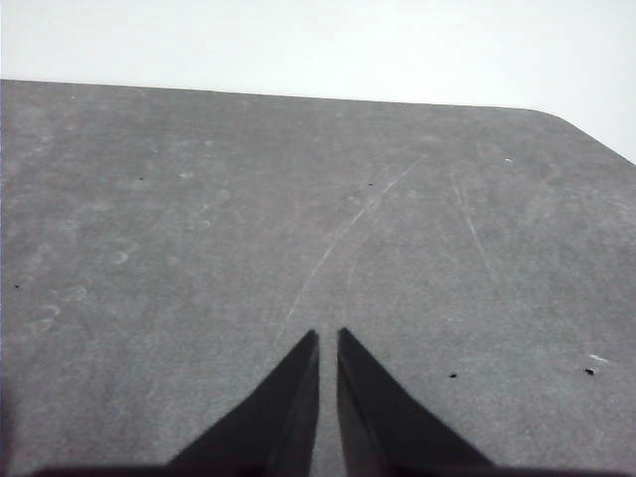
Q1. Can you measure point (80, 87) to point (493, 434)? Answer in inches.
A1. My estimate is 26.1 in.

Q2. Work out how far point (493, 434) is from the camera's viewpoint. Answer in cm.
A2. 24.0 cm or so.

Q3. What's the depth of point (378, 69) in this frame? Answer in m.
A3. Depth: 0.681 m.

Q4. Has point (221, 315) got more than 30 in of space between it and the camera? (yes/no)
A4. no

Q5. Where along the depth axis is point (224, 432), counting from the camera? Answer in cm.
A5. Depth: 7.4 cm.

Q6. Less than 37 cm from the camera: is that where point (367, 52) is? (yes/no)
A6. no

